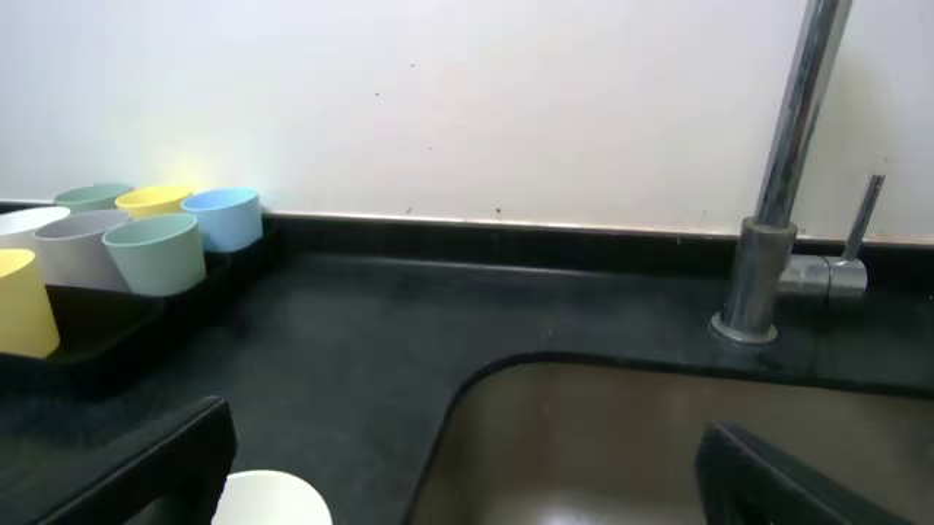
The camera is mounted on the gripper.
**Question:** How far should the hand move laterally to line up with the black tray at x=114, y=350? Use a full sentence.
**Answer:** The lateral offset of the black tray at x=114, y=350 from the gripper fingertips is 26.2 cm to the left.

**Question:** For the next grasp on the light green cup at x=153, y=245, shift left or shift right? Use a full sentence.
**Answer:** Measured against the claw, the light green cup at x=153, y=245 lies left.

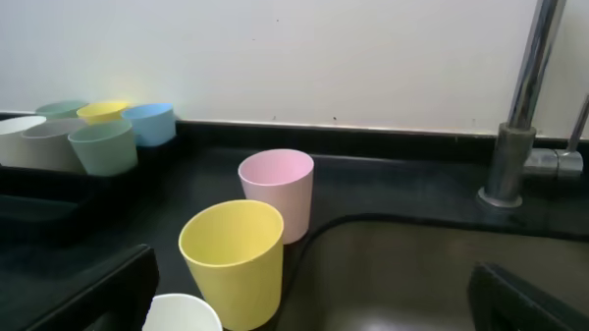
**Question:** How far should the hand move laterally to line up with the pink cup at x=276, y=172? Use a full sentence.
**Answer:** The lateral offset of the pink cup at x=276, y=172 from the gripper fingertips is 4.5 cm to the left.

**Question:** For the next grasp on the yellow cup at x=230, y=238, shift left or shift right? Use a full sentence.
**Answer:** Measured against the claw, the yellow cup at x=230, y=238 lies left.

